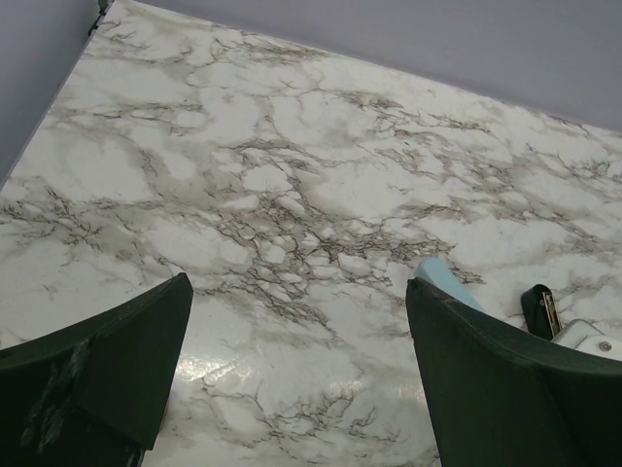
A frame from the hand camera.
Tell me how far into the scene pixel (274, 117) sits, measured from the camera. Roughly 505 mm.
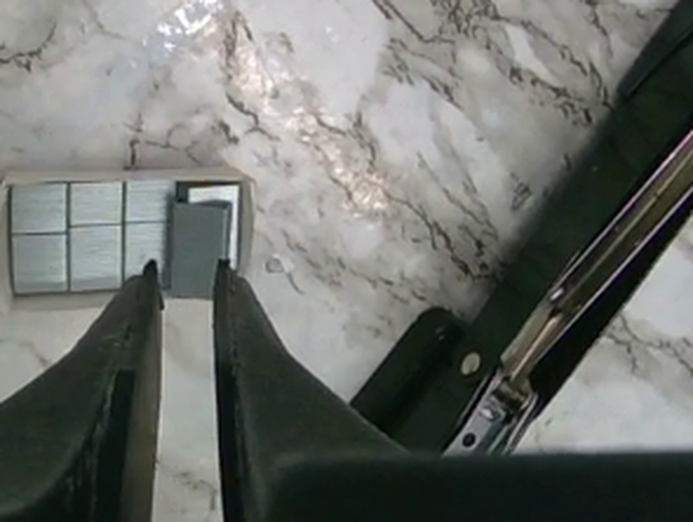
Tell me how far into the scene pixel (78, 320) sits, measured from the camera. Roughly 220 mm.
